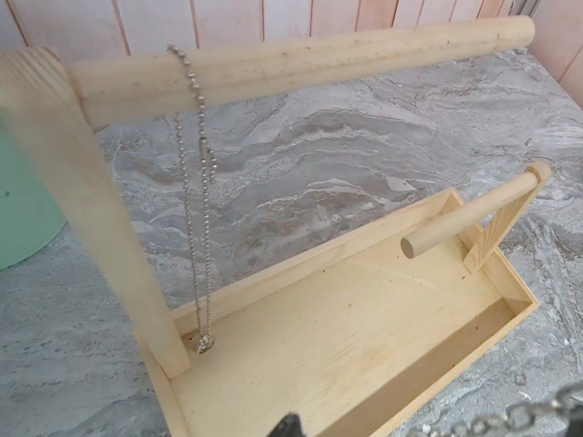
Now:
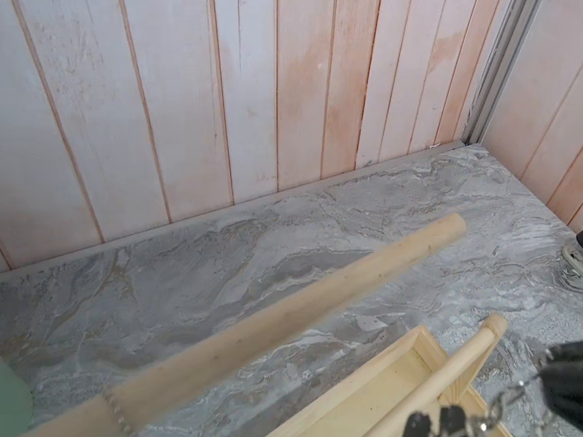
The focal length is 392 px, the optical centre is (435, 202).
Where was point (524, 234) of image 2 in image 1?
[558, 132]
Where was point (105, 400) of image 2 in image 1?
[170, 55]
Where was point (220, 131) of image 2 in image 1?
out of view
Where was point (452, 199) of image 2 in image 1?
[487, 87]
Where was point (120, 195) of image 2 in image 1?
[153, 17]
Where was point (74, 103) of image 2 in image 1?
out of view
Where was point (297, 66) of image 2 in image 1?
out of view
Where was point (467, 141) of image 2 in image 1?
hidden
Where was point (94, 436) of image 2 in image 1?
[161, 84]
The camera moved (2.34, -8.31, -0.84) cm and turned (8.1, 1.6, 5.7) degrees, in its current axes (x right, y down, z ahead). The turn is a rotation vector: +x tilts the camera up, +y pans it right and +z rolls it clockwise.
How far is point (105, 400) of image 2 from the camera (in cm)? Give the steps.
In image 1: (170, 55)
Lens distortion: small, but non-square pixels can throw off triangulation
Depth ≈ 13.8 cm
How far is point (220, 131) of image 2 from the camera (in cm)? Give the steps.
In image 1: out of view, so can't triangulate
Depth ≈ 45.3 cm
